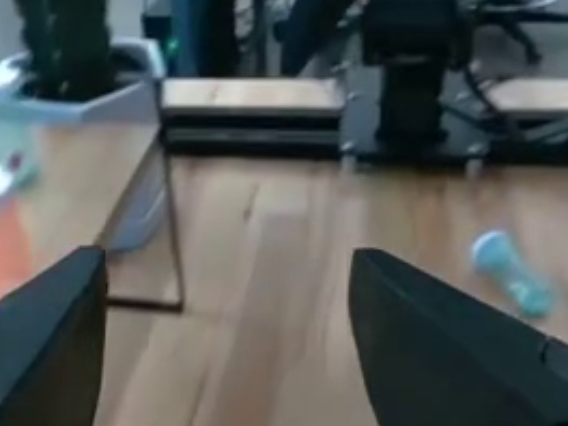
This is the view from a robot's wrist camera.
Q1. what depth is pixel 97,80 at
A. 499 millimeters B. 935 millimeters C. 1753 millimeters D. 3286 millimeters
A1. A

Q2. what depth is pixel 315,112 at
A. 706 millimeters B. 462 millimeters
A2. A

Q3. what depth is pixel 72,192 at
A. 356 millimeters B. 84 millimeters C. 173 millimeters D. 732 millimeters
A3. A

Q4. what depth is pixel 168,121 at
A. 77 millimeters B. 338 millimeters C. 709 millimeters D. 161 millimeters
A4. C

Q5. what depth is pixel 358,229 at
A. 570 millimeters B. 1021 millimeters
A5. A

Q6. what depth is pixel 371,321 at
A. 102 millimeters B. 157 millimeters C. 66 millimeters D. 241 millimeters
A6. A

